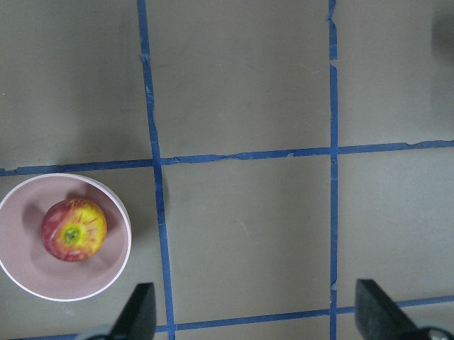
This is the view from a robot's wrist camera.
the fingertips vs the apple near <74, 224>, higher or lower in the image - Lower.
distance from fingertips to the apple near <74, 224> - 29.0 centimeters.
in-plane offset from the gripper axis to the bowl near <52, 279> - Left: 22.5 centimeters and down: 9.6 centimeters.
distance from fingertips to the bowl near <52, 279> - 33.5 centimeters.
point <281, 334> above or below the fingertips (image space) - Below.
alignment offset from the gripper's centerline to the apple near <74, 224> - Left: 19.0 centimeters and down: 2.5 centimeters.
